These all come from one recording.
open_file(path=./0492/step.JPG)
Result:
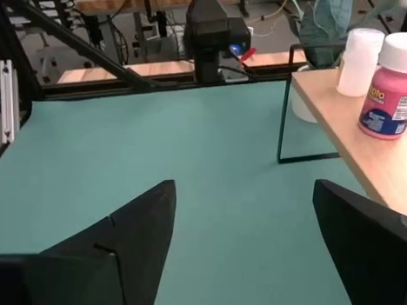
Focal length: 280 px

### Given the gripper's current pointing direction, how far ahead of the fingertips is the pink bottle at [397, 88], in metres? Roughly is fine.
Moving straight along its axis, the tool tip reaches the level of the pink bottle at [397, 88] after 0.11 m.

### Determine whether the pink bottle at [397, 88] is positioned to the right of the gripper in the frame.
yes

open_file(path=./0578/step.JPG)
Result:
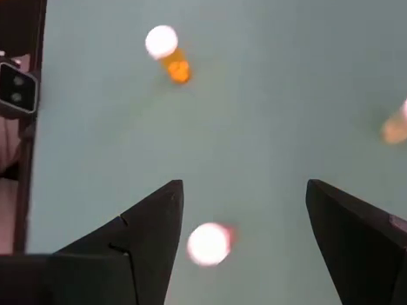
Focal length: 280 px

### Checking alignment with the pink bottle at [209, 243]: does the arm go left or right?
Aligning the TCP with the pink bottle at [209, 243] requires a shift to the left.

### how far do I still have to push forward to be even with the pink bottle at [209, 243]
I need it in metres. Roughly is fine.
In the gripper's forward direction, the gap from the tips to the pink bottle at [209, 243] measures 0.06 m.

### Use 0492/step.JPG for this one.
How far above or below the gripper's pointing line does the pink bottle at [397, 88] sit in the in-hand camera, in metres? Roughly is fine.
In the wrist camera image, the vertical offset of the pink bottle at [397, 88] from the gripper's pointing line is 0.02 m up.

